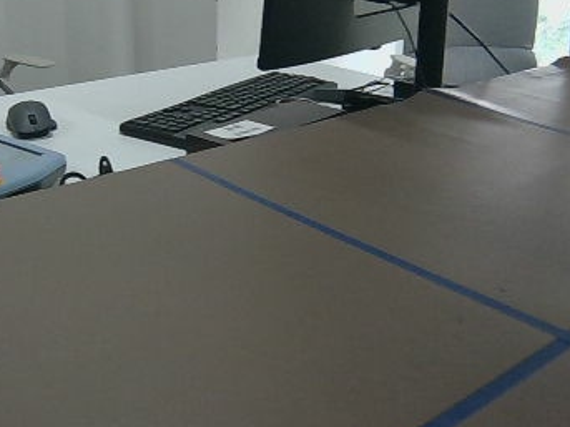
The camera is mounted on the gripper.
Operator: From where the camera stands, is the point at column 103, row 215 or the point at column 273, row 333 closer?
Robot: the point at column 273, row 333
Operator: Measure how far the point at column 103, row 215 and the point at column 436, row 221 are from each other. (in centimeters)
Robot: 26.4 centimetres
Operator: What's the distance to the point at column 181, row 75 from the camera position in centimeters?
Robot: 141.5 centimetres
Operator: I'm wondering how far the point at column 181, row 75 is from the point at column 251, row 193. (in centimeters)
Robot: 80.6 centimetres
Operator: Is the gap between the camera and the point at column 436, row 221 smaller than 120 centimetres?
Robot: yep
